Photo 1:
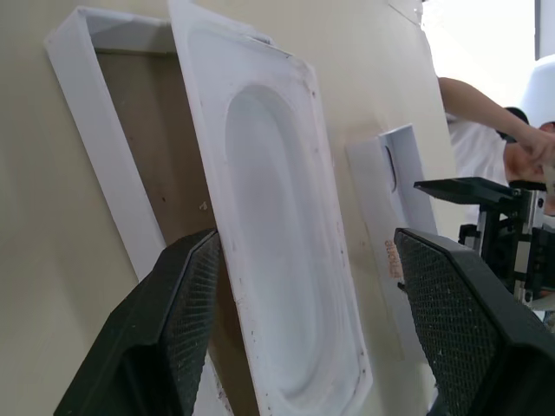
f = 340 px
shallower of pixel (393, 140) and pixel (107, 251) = pixel (107, 251)
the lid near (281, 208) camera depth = 0.161 m
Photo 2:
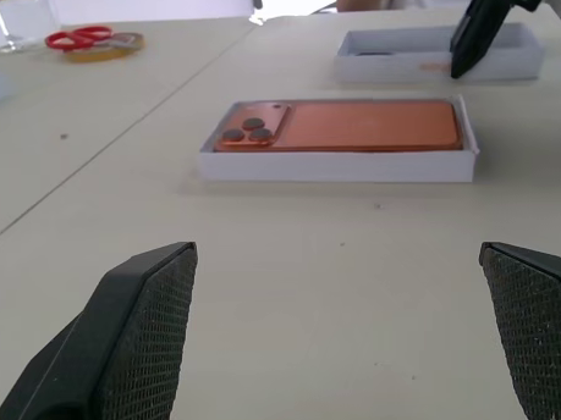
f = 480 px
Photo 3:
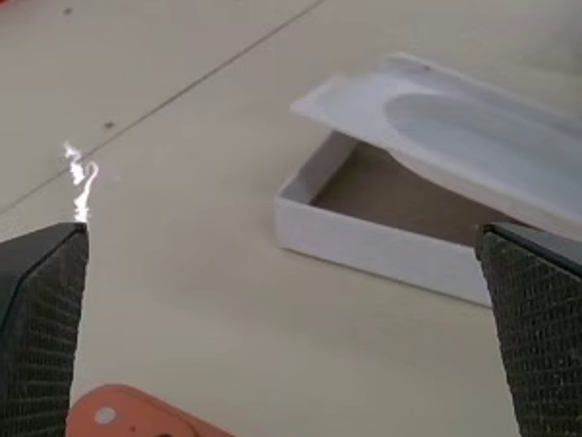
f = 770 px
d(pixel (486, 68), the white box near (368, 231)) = 0.151 m
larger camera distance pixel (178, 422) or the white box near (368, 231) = the white box near (368, 231)
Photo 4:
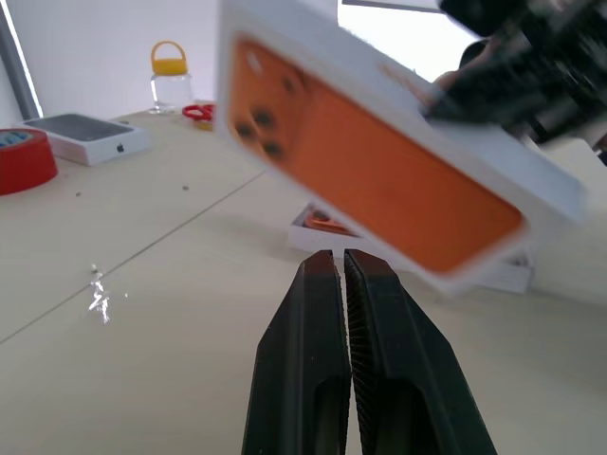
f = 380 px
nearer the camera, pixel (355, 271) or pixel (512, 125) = pixel (355, 271)
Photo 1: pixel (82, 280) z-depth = 0.099 m
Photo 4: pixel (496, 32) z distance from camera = 0.198 m
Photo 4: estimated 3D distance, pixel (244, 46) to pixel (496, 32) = 0.135 m
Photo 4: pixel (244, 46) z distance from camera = 0.165 m
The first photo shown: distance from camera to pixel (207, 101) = 0.110 m
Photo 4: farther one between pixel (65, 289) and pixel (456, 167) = pixel (65, 289)
